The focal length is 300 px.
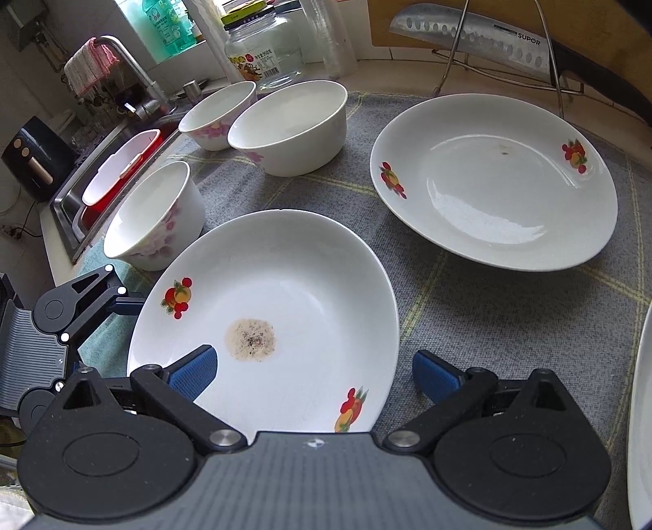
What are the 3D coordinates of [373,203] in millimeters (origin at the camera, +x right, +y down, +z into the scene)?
(43, -56, 217)

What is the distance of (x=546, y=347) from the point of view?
12.8cm

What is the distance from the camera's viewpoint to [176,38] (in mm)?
529

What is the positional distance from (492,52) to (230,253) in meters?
0.31

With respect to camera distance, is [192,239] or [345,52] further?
[345,52]

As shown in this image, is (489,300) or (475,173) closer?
(489,300)

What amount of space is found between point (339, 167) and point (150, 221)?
20.0cm

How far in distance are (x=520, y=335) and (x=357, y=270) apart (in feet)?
0.33

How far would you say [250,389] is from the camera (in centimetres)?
17.0

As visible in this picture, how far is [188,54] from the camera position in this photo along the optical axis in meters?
0.54

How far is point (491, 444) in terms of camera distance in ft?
0.15

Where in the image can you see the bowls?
[155, 216]

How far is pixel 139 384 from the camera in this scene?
0.08 m

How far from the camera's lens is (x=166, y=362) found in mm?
191

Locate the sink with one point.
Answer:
(118, 171)

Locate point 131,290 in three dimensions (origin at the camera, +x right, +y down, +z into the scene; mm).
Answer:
(-187, 12, 266)

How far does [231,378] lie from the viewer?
177 mm

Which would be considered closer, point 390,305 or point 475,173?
point 390,305

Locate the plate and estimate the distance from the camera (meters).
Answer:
(294, 285), 0.194 meters

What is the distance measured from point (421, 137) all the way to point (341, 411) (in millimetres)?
209
